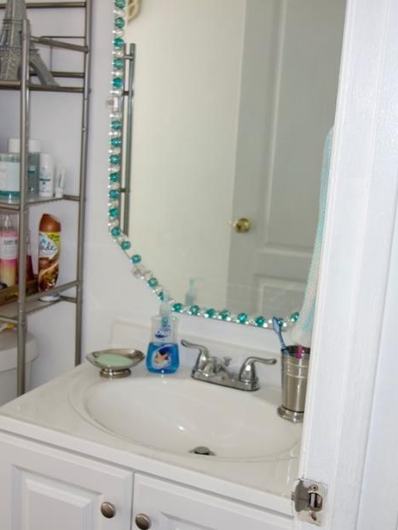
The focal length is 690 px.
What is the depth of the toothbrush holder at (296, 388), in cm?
133.5
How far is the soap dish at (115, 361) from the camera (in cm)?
151.7
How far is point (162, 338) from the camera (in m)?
1.513
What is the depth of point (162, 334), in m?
1.513
